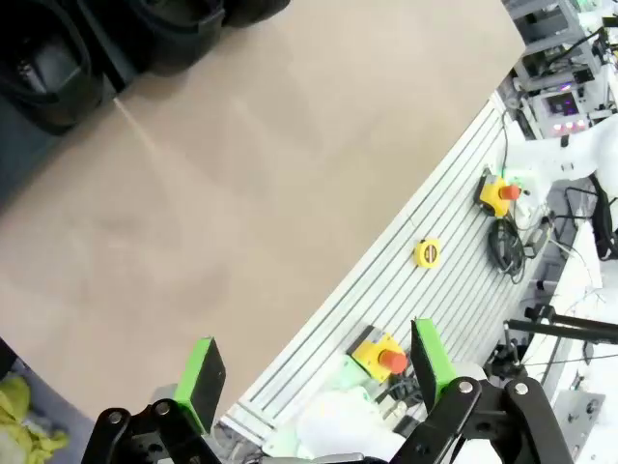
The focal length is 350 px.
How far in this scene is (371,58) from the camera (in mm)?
487

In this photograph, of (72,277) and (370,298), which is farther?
(370,298)

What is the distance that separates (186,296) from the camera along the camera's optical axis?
0.38m

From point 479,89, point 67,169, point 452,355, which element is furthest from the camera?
point 452,355

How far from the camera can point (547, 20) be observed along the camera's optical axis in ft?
6.11

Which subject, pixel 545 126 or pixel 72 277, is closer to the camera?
pixel 72 277

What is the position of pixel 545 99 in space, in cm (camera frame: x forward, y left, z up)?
(217.8, -184.1, 108.9)

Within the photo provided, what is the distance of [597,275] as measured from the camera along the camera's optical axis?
3.390ft

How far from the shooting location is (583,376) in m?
1.05

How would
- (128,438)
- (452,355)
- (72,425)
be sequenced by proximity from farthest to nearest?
(72,425)
(452,355)
(128,438)

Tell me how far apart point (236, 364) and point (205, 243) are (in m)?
0.15

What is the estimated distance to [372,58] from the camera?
0.49 metres

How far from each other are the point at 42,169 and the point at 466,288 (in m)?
0.88

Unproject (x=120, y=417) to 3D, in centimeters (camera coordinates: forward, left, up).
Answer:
(8.7, 5.9, -5.6)

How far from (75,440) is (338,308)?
1.28 m

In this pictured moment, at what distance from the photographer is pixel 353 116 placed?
47.4 centimetres

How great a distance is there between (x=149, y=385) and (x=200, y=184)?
0.798 ft

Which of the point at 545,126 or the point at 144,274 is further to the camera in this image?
the point at 545,126

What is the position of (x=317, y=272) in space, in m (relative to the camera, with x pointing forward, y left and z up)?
(0.454, -0.007, -0.045)

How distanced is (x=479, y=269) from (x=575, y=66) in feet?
7.31

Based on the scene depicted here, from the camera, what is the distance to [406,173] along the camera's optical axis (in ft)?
1.71

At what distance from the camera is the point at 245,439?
0.56 metres

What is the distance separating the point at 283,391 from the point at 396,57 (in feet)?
1.99
